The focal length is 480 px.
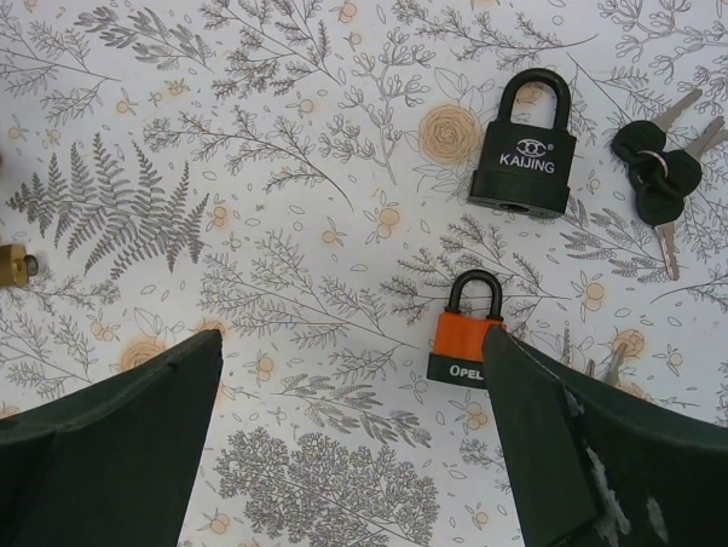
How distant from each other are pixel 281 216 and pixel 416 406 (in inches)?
6.13

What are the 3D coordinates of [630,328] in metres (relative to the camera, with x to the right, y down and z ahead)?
(0.167, 0.034, 0.297)

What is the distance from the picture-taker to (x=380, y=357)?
31.5 centimetres

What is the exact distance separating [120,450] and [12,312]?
33.8 centimetres

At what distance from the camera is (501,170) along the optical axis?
281 millimetres

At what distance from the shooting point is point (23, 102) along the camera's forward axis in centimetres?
34.4

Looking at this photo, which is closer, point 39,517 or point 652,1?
point 39,517

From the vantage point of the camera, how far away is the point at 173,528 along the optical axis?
11.0 cm

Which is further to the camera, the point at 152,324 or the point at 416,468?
the point at 152,324

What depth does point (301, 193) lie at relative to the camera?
32.0cm

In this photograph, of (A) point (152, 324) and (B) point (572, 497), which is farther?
(A) point (152, 324)

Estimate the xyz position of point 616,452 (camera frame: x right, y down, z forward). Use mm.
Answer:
(39, 28, 74)

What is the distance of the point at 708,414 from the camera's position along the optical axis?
0.959 ft

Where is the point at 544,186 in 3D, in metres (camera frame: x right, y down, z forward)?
(0.105, -0.050, 0.277)

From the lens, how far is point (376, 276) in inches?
12.40

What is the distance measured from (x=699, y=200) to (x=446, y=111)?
0.540ft

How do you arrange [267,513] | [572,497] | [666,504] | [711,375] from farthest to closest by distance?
[267,513] → [711,375] → [572,497] → [666,504]

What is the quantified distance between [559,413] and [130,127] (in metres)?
0.342

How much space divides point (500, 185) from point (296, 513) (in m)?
0.254

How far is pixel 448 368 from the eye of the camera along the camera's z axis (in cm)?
28.7

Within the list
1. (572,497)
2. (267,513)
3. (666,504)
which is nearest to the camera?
(666,504)

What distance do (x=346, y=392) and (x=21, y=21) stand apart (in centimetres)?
35.8

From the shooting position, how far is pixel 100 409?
8.3cm
